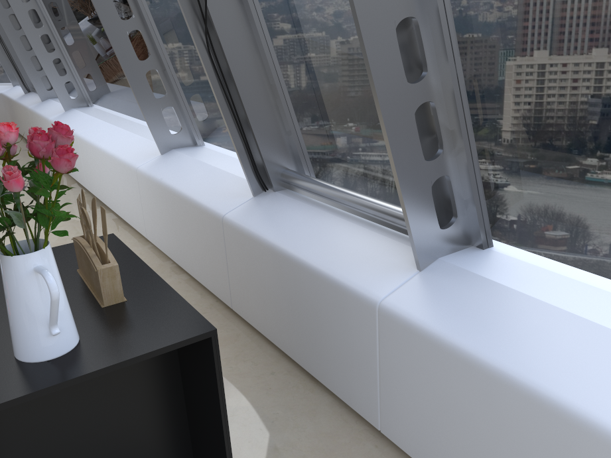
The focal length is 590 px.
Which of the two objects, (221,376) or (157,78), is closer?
(221,376)

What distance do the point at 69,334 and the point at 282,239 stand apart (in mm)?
1392

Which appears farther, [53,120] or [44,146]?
[53,120]

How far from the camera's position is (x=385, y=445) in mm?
2381

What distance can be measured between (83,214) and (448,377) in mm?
1267

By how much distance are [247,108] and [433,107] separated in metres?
1.27

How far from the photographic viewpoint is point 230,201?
340 cm

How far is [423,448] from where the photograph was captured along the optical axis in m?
2.15

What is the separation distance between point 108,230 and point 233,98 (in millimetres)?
2507

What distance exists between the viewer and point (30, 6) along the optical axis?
22.6 ft

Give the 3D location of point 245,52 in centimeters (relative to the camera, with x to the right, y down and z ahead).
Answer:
(-30, -90, 300)

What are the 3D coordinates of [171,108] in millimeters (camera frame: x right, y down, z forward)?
(-1096, -988, 4818)

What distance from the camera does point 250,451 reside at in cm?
239

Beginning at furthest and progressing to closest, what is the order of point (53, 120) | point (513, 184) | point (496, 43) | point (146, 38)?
point (53, 120) > point (146, 38) > point (513, 184) > point (496, 43)

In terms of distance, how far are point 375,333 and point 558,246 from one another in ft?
2.38

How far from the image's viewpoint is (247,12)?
2935 millimetres

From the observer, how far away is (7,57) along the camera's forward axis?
9560mm

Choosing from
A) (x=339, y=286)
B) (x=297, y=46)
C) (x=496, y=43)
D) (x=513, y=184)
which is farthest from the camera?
(x=297, y=46)

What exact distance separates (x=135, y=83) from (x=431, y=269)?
2.96m

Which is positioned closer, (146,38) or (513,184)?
(513,184)

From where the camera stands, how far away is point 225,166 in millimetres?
3954

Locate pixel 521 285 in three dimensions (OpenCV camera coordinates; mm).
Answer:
(746, 195, 2028)

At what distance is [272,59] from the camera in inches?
119
